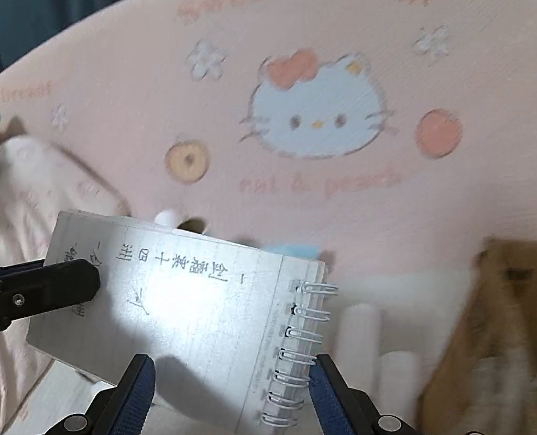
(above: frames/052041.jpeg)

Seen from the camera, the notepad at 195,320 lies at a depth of 12.0 centimeters.
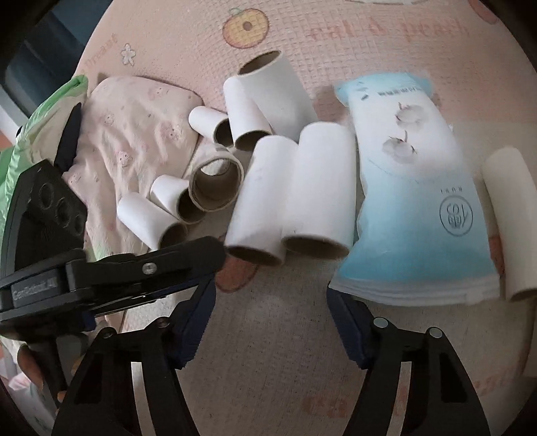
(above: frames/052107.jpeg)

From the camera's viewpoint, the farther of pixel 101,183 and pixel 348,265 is pixel 101,183.
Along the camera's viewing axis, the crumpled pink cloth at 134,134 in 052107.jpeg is 24.7 centimeters out.
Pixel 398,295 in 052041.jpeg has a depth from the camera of 35.5 centimeters.
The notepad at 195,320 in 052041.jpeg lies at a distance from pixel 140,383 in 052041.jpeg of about 3.8 centimeters.
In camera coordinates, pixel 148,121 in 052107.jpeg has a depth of 25.5 centimeters.
